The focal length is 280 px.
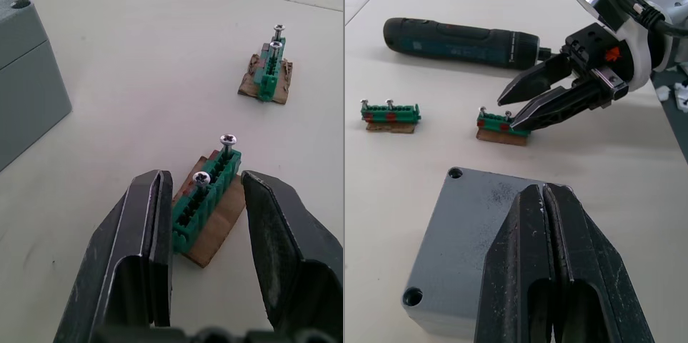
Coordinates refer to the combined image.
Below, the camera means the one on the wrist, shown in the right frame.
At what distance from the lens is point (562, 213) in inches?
2.83

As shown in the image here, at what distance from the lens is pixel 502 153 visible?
0.804ft

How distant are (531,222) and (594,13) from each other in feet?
0.617

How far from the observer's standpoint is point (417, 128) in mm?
258

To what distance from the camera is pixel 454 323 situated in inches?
4.78

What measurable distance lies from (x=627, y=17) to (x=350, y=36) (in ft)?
1.099

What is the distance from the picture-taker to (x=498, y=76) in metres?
0.315

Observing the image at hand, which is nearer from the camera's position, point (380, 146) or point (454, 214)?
point (454, 214)

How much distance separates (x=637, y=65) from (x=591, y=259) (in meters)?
0.193

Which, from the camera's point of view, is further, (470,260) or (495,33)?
(495,33)

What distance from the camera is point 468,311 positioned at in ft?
0.376

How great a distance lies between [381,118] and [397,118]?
14mm

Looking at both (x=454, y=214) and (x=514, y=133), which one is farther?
(x=514, y=133)

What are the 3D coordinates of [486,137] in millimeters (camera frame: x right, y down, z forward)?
(-27, -31, 254)

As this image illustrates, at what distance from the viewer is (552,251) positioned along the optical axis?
66mm

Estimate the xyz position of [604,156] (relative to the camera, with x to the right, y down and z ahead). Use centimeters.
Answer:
(7.8, -1.3, 25.2)

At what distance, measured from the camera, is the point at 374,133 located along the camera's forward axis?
249 mm
